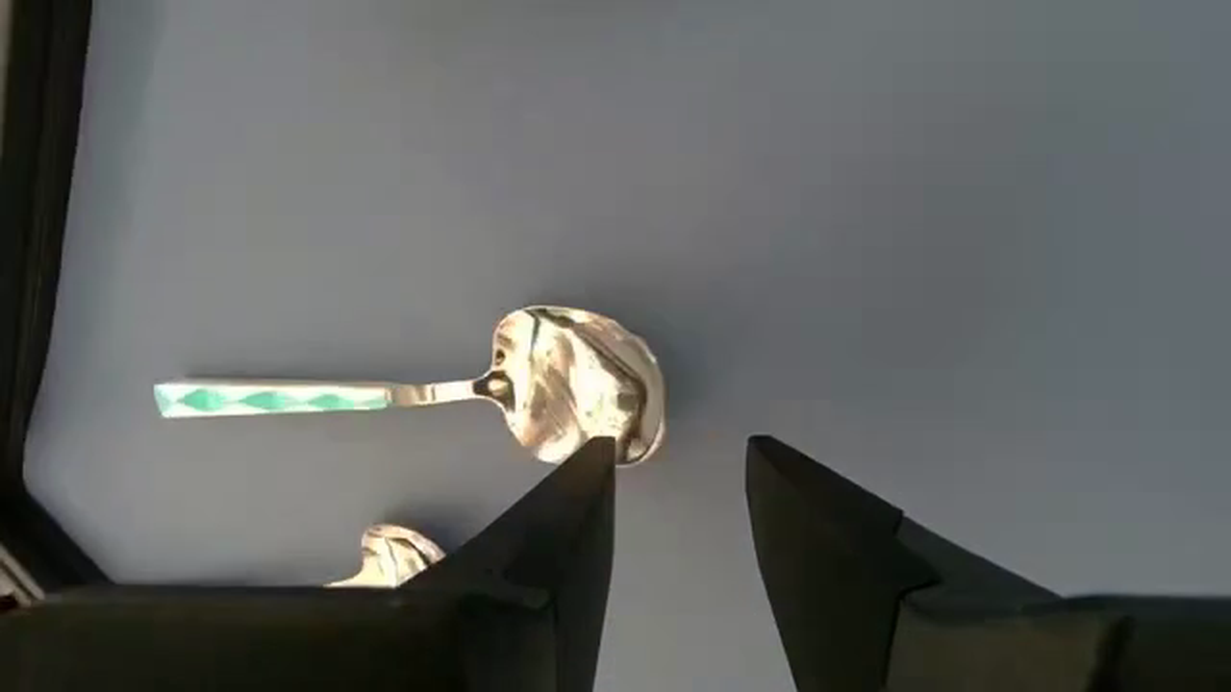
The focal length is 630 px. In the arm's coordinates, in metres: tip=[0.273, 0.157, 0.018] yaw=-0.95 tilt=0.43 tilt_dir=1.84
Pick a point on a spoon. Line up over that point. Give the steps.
Spoon: at (574, 385)
Spot straight below the gripper: (716, 420)
Offset right in the picture ≈ -0.028 m
Offset up in the picture ≈ 0.008 m
Picture right, in the arm's axes = (cos(yaw), sin(yaw)) = (cos(-0.95), sin(-0.95)) = (0.582, -0.813)
Picture up, in the arm's axes = (-sin(yaw), cos(yaw)) = (0.813, 0.582)
Move = offset right × picture right + offset up × picture up = -0.028 × (0.582, -0.813) + 0.008 × (0.813, 0.582) = (-0.010, 0.027) m
Goal = tip + move = (0.273, 0.157) + (-0.010, 0.027) = (0.263, 0.184) m
Distance to move = √((-0.010)² + 0.027²) = 0.029 m
Lined up before moving (within 0.02 m)? 0.029 ≥ 0.02, so no
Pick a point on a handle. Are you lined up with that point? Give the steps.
Handle: at (189, 396)
Spot straight below the gripper: (716, 420)
Offset right in the picture ≈ -0.169 m
Offset up in the picture ≈ -0.012 m (measured parallel to the ground, though from here the point appears above the landing spot)
Picture right, in the arm's axes = (cos(yaw), sin(yaw)) = (cos(-0.95), sin(-0.95)) = (0.582, -0.813)
Picture up, in the arm's axes = (-sin(yaw), cos(yaw)) = (0.813, 0.582)
Move = offset right × picture right + offset up × picture up = -0.169 × (0.582, -0.813) + (-0.012) × (0.813, 0.582) = (-0.108, 0.130) m
Goal = tip + move = (0.273, 0.157) + (-0.108, 0.130) = (0.165, 0.287) m
Distance to move = √((-0.108)² + 0.130²) = 0.169 m
Lined up (within 0.02 m)? 0.169 ≥ 0.02, so no
